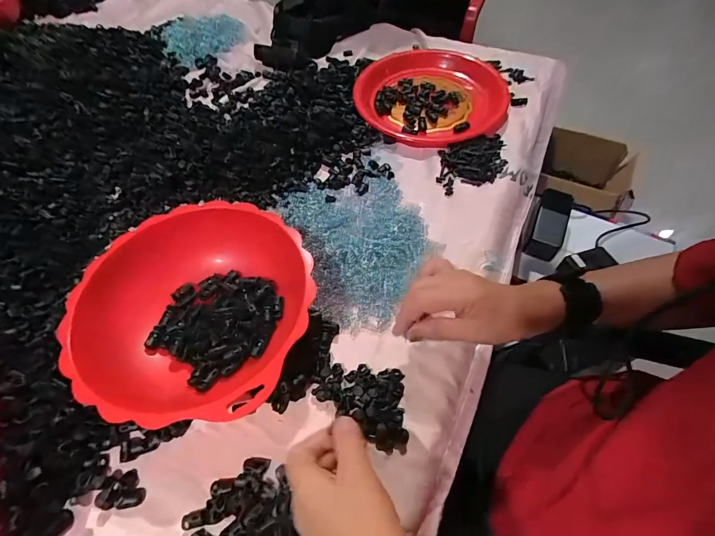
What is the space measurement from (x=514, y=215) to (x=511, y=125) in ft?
0.656

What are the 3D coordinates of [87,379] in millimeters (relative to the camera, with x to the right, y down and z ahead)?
(-247, 102, 345)

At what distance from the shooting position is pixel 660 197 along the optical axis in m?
1.277

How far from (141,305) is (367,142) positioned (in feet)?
1.325

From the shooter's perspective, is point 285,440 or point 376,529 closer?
point 376,529

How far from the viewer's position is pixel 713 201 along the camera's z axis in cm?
128.1

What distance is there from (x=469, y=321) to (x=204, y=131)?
0.465 m

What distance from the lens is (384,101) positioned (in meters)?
0.675

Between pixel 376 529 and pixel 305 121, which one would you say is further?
pixel 305 121

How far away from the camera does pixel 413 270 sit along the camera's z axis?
0.470m

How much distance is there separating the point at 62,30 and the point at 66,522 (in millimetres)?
796

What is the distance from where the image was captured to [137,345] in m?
0.413

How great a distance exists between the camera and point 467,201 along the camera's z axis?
0.540 metres

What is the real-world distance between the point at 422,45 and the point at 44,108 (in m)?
0.679

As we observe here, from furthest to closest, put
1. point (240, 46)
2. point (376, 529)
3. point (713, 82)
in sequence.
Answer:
point (713, 82) → point (240, 46) → point (376, 529)

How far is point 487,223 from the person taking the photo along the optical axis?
514 mm

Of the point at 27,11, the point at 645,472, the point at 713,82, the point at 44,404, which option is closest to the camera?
the point at 645,472

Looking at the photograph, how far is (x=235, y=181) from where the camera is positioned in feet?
1.820

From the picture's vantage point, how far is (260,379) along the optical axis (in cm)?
33.5

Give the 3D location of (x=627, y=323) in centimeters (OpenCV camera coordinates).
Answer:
(26.6, 5.5, 37.0)

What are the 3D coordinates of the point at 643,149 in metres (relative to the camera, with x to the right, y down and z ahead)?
(0.859, -0.356, 1.131)

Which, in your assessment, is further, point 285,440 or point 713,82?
point 713,82

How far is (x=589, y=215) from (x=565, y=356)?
0.461m
